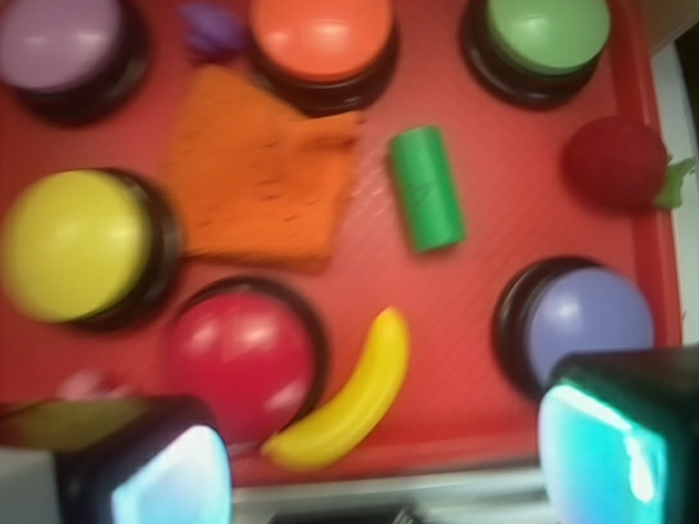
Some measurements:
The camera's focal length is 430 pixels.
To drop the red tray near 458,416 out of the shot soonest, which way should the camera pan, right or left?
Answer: Left
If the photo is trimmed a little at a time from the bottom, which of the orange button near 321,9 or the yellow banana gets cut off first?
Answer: The yellow banana
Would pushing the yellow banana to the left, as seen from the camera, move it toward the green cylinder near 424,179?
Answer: No
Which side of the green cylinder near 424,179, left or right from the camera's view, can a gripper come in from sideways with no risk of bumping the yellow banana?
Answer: Right
